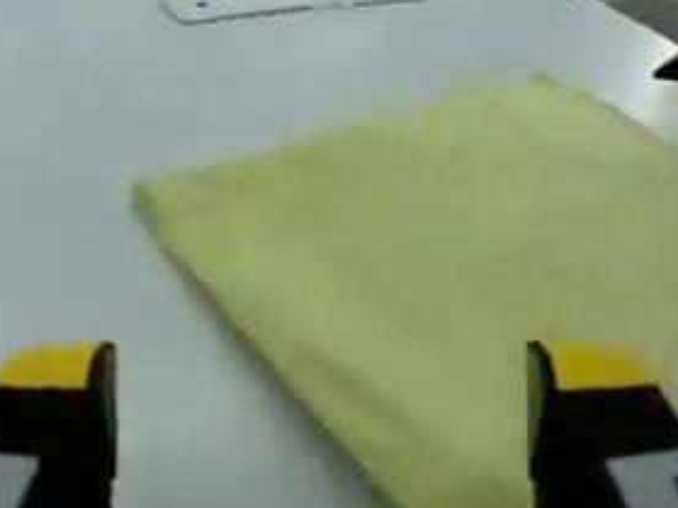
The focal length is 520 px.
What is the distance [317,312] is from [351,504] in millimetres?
76

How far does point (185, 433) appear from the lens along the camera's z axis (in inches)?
6.30

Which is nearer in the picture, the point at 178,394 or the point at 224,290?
the point at 178,394

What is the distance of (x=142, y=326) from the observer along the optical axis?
18.3cm

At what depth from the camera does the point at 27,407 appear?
81 millimetres

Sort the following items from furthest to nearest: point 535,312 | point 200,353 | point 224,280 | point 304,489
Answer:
point 535,312 > point 224,280 > point 200,353 > point 304,489

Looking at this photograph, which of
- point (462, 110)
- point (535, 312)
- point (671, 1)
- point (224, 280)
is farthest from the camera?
point (671, 1)

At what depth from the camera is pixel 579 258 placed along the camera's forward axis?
255 millimetres

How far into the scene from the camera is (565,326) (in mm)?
220

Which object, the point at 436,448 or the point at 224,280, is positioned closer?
the point at 436,448

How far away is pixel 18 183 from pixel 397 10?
40.2 centimetres

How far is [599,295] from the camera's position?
0.781 ft

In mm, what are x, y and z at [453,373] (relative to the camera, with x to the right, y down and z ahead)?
(44, 48, 194)

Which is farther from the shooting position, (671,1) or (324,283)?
(671,1)

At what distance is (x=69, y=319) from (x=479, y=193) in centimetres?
21.3

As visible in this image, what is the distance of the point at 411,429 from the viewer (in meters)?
0.175

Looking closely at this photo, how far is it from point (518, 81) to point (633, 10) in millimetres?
2202

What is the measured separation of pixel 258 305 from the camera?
0.651 feet

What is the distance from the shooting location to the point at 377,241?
0.771 feet

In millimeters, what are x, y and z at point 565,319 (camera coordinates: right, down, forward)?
(104, 35, 223)

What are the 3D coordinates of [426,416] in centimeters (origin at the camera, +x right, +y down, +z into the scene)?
(3.1, 6.0, 17.9)

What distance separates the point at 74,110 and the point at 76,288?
0.132m

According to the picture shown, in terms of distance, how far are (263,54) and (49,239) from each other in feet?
0.726
